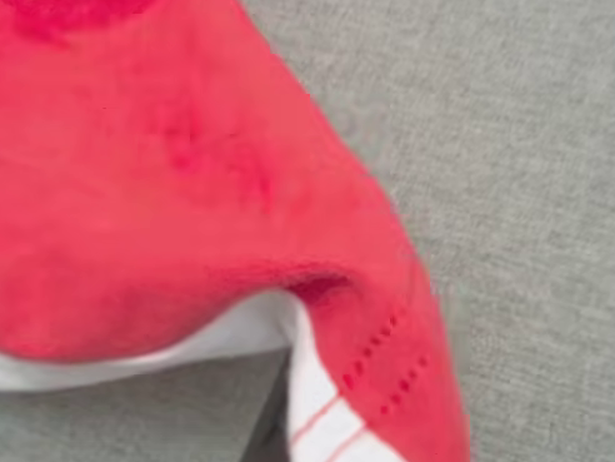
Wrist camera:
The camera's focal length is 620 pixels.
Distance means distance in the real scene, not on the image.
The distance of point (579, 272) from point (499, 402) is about 36 mm.
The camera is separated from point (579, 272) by 141 mm.
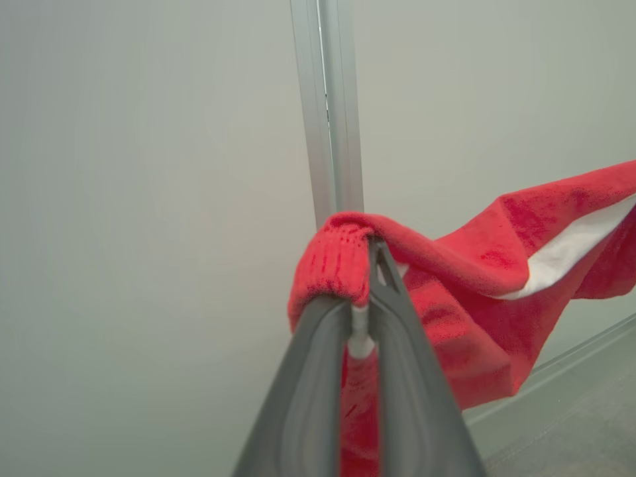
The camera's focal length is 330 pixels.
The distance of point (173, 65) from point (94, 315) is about 279 mm.
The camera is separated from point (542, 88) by 478 mm.
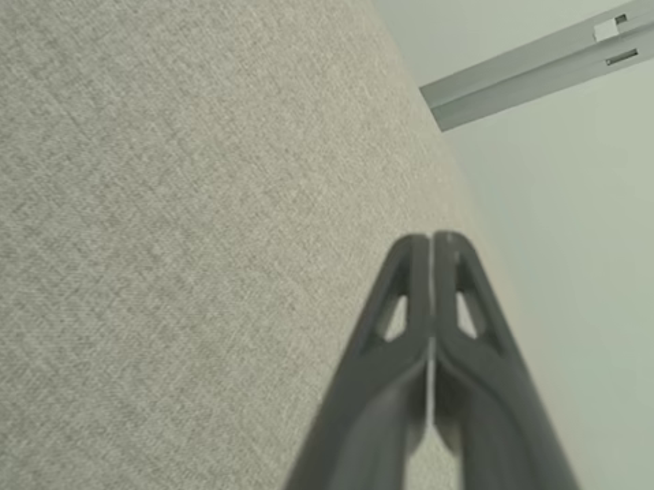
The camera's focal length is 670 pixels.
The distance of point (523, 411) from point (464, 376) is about 8 mm.
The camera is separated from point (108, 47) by 206 mm.
